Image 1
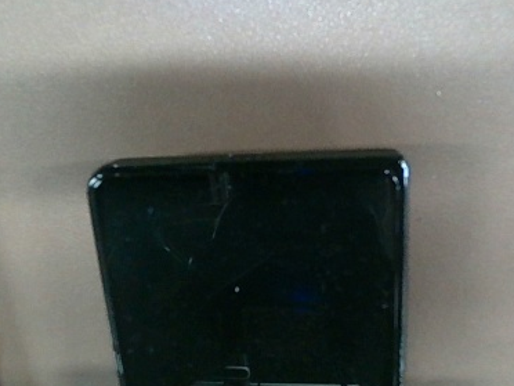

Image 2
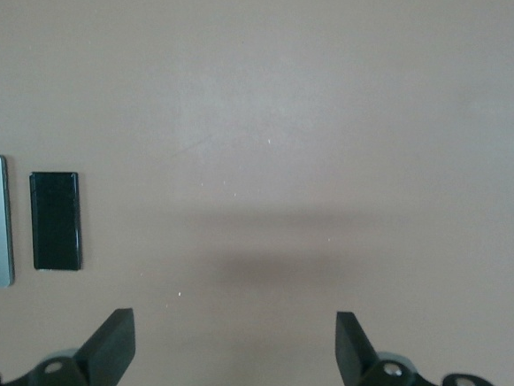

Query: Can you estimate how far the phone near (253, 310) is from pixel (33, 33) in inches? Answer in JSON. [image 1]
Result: {"answer_in": 3}
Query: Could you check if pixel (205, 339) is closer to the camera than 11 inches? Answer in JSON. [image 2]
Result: {"answer": false}
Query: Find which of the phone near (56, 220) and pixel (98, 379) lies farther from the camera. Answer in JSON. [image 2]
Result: {"answer": "phone near (56, 220)"}
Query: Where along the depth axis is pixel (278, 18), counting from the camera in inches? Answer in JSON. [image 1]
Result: {"answer_in": 5}
